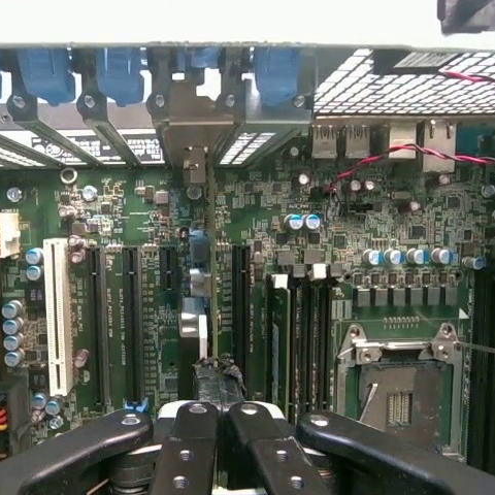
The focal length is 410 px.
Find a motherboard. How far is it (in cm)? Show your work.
Position in the image: (326, 283)
Opposite edges: (3, 282), (473, 300)
Span in pixels = √((473 − 3)² + (300 − 282)²) = 470 px
Actual span ≈ 27.4 cm
Distance = focal length × actual span / span in pixels = 410 × 27.4 / 470 = 23.9 cm
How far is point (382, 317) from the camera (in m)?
0.237
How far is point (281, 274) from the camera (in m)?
0.234
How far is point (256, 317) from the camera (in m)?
0.234
